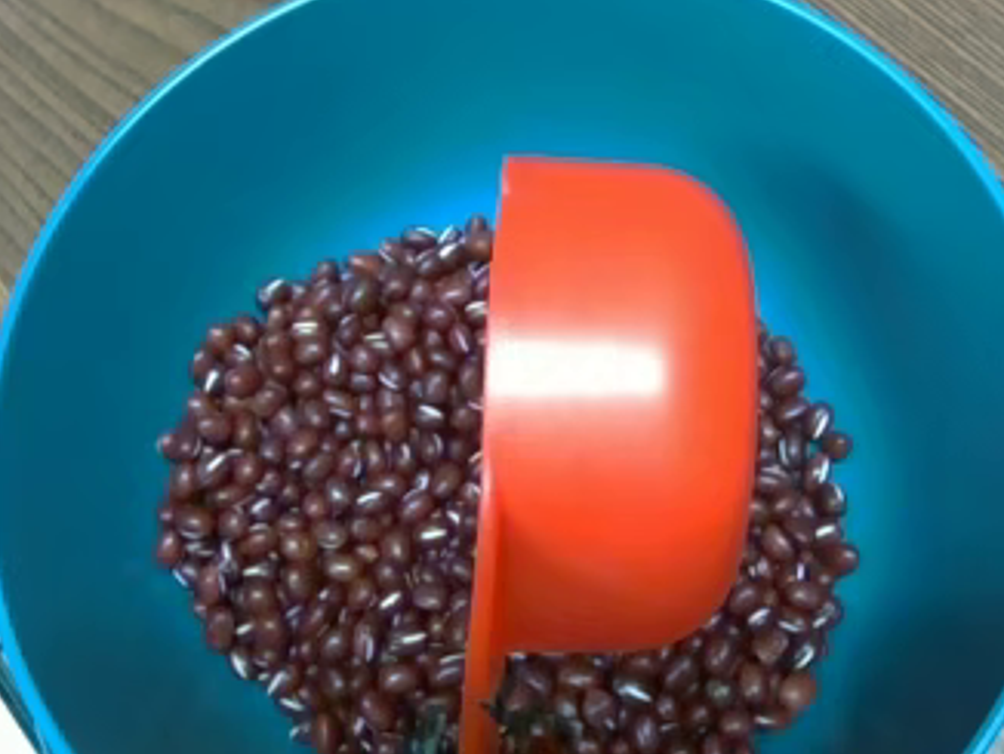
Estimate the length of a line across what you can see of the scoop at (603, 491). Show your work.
Physical size ≈ 2.9 cm
Edge pixels: (482, 483), (747, 501)
Size in the image = sqrt((747 - 482)^2 + (501 - 483)^2) = 266 px
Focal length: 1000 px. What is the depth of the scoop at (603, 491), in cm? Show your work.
Depth = focal length * physical size / size in the image = 1000 * 2.9 / 266 = 10.9 cm
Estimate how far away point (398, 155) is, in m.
0.210
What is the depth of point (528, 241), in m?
0.105
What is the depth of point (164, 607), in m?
0.181
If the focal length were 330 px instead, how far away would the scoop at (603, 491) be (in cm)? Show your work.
Depth = focal length * physical size / size in the image = 330 * 2.9 / 266 = 3.6 cm
